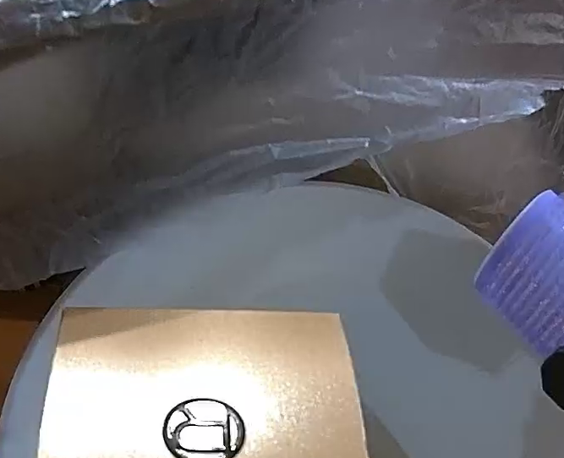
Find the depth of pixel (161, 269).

8.9 inches.

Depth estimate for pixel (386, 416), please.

13.1 inches.

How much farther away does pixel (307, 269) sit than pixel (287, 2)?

6.9 inches.

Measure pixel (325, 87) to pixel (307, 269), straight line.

6.7 inches.

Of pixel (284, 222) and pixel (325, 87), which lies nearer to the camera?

Pixel (325, 87).

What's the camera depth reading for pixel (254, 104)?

4.0 inches.

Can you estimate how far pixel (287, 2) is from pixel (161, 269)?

6.1 inches.

